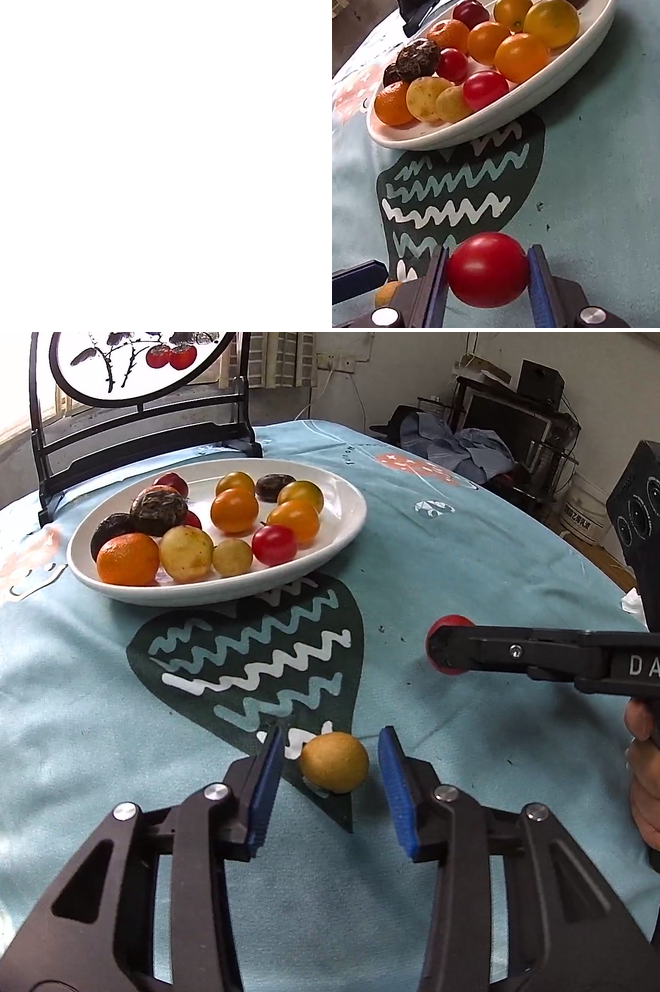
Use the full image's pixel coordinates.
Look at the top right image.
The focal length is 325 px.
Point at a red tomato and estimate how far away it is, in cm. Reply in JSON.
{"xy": [488, 269], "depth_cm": 10.8}
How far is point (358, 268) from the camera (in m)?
0.17
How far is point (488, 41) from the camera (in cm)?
24.1
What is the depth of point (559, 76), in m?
0.18
